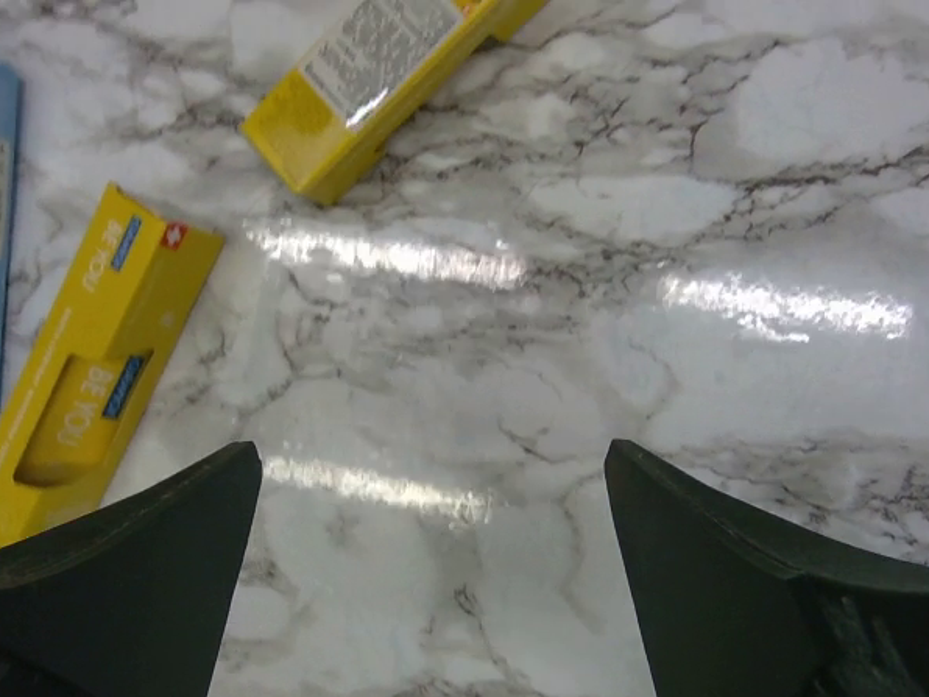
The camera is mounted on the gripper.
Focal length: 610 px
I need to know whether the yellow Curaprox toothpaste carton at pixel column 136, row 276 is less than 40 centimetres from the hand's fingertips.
Yes
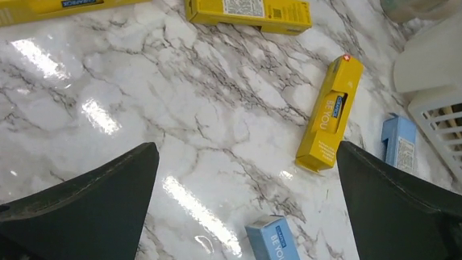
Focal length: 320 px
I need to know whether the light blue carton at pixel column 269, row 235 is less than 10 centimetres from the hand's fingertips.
No
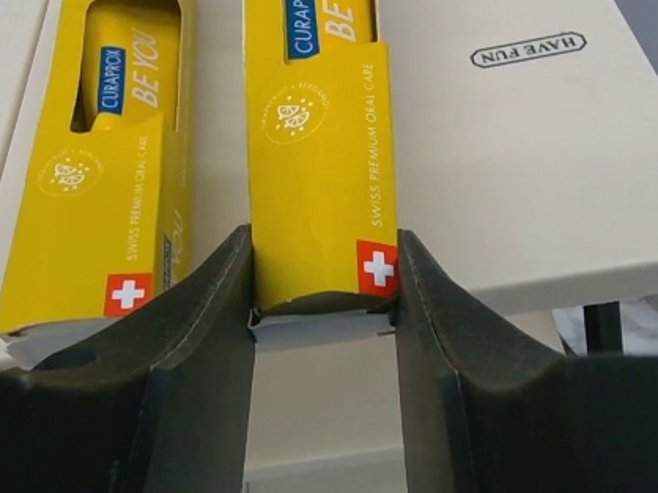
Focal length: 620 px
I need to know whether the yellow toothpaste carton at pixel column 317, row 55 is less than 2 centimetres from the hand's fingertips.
No
